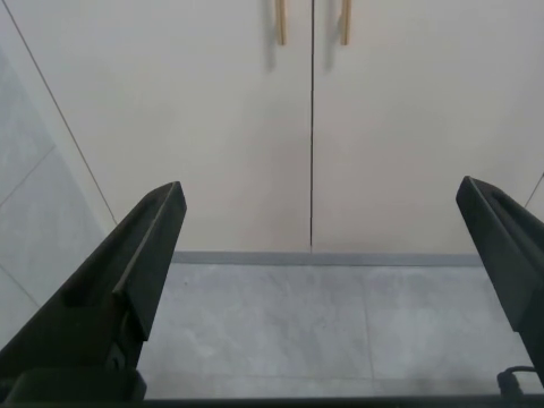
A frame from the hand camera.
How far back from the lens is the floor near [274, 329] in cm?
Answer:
85.7
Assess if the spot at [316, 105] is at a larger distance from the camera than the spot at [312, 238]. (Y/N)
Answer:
N.
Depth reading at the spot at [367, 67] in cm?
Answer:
53.8
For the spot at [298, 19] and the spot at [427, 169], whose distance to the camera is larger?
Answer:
spot at [427, 169]
